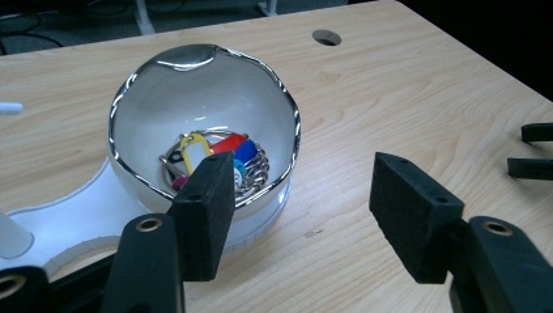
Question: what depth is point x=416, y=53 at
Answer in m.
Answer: 0.475

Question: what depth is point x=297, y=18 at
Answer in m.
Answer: 0.485

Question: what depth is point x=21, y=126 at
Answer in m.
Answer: 0.274

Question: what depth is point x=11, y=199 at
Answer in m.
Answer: 0.231

